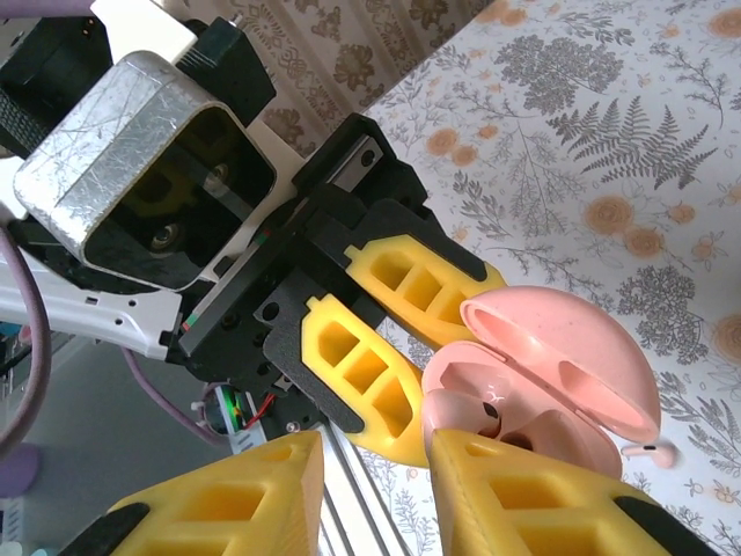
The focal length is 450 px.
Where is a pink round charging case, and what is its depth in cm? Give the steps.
Position in the image: (562, 371)
Opposite edges: (436, 354), (658, 397)
Apparent size = √((658 − 436)² + (397 − 354)²) = 226 px
True size ≈ 4.8 cm
Depth = focal length × true size / apparent size = 450 × 4.8 / 226 = 9.6 cm
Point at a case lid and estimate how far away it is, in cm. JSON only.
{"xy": [562, 341], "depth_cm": 9.1}
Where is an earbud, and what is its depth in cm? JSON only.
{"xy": [665, 454], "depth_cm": 32.2}
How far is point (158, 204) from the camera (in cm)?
9.3
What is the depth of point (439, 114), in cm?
57.2
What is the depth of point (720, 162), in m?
0.391
